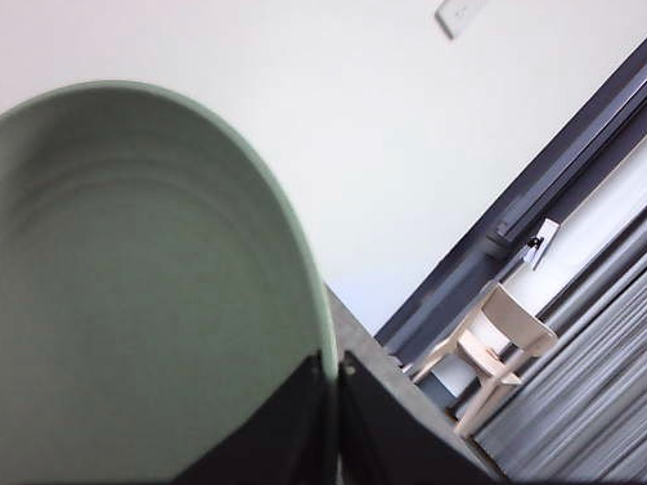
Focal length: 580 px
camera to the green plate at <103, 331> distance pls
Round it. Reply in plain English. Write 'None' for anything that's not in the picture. Looks like 8 inches.
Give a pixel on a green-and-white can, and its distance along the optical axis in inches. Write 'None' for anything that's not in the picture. None
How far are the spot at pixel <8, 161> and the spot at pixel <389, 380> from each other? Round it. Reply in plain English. Somewhere around 31 inches.
